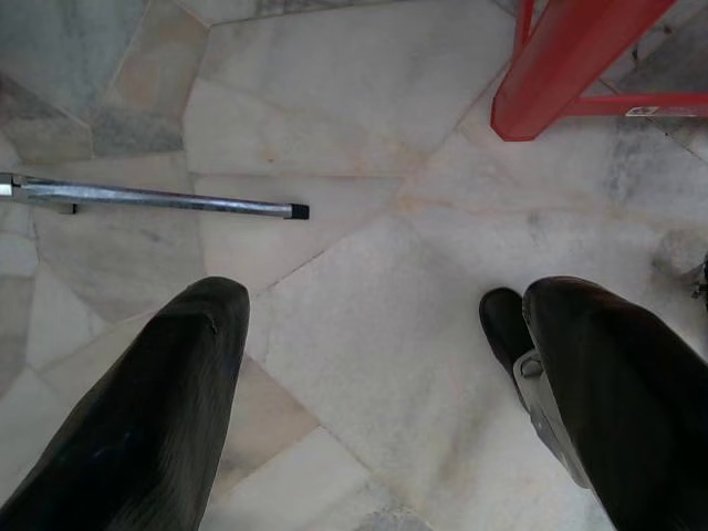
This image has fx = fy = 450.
For this image, determine the depth of the metal tube located at [156, 199].
Answer: about 50.4 cm
the camera and pixel [146, 305] less than 170 cm apart?
Answer: yes
Find the real distance, not the image one, between the metal tube located at [156, 199] and pixel [146, 305].
Answer: about 27.8 cm
Distance from pixel [512, 436] to pixel [399, 347]?
Answer: about 20.2 cm
depth from camera for pixel [258, 131]
Answer: about 67.4 cm
distance from camera to pixel [677, 155]?
Answer: about 59.4 cm
depth of pixel [55, 354]
Answer: about 75.5 cm
